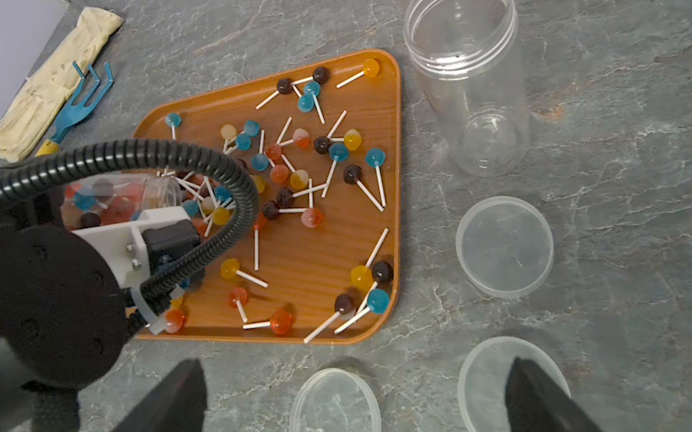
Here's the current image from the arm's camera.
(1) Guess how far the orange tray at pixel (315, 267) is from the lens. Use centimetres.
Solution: about 30.2 centimetres
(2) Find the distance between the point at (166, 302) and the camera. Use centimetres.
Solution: about 21.9 centimetres
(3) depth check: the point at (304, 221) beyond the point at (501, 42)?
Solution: yes
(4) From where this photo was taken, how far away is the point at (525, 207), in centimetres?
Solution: about 24.6 centimetres
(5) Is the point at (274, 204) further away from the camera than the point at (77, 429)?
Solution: yes
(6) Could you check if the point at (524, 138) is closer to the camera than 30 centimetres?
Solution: yes
